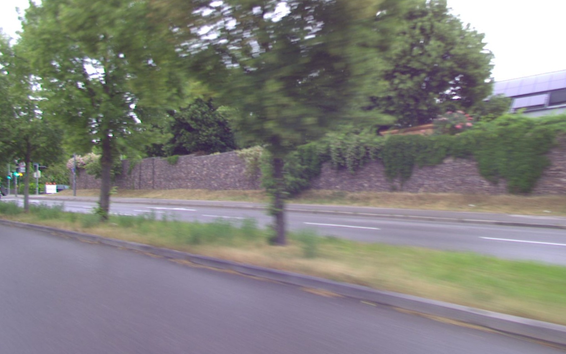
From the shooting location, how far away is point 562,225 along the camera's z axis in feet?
37.4

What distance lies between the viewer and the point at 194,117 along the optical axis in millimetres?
36614

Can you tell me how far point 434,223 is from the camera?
45.0ft

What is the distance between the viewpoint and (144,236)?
33.6ft

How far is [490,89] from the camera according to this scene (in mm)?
23356

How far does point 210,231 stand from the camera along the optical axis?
9683 mm

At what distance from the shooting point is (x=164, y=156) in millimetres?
44331

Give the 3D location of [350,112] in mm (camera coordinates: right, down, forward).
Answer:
(1206, -1107, 7261)

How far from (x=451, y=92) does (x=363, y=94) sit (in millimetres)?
17489

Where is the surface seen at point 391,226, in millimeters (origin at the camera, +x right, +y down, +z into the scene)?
(3488, 1534, 13123)

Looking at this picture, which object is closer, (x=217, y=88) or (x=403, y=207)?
(x=217, y=88)

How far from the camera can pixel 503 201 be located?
17557mm

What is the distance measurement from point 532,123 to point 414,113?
20.1 ft

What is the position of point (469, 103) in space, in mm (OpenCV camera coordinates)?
(10898, -4180, 23383)

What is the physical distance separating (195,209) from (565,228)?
59.4 ft

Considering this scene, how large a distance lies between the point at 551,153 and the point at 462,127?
4.51 meters

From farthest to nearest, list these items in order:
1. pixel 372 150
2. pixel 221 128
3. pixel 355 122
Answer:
pixel 221 128, pixel 372 150, pixel 355 122

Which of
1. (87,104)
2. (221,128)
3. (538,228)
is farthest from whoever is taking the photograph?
(221,128)

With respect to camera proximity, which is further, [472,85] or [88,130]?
[472,85]

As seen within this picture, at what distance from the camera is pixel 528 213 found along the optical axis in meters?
15.8

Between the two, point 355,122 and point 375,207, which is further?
point 375,207

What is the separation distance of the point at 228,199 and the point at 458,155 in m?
16.1

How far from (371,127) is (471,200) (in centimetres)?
1356
